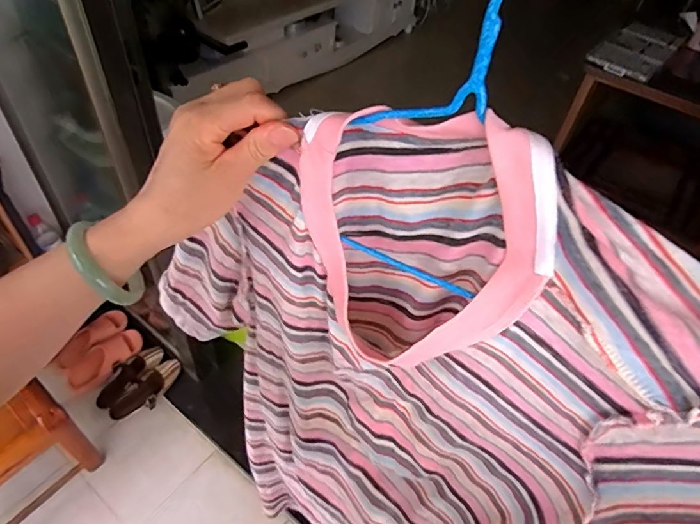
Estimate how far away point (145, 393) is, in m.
1.453
